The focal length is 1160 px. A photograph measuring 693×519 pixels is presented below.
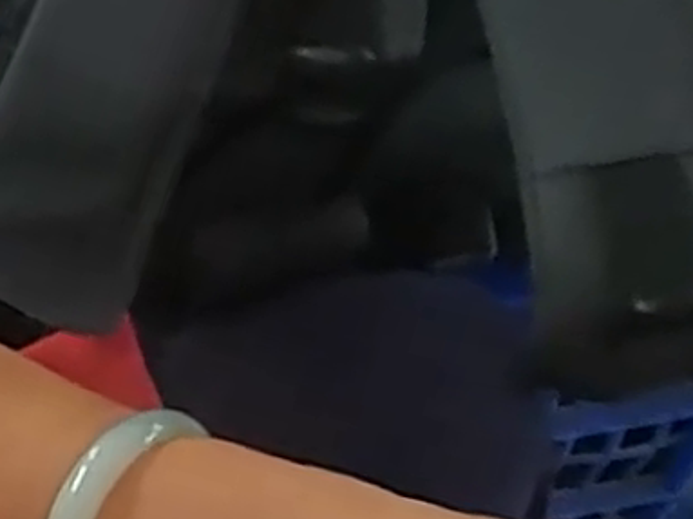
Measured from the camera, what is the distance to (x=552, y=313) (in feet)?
1.274

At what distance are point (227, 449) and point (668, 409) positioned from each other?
41.3 centimetres

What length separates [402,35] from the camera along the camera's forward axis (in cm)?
40.5

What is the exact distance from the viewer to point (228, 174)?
396 mm

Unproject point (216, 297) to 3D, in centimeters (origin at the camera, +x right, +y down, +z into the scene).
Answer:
(-4.6, 1.3, 40.2)

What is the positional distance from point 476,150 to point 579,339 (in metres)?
0.096

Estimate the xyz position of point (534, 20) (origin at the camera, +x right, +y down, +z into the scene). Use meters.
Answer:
(0.062, -0.080, 0.405)

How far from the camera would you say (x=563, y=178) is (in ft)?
1.277

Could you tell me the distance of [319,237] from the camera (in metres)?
0.402

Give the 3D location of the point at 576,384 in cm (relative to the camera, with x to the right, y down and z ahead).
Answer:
(7.6, 4.2, 40.4)

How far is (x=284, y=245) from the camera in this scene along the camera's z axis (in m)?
0.395

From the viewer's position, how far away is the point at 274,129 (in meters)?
0.405

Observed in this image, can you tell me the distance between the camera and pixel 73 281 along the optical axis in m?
0.322

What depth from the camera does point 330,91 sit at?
397 millimetres

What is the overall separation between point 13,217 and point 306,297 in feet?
0.400
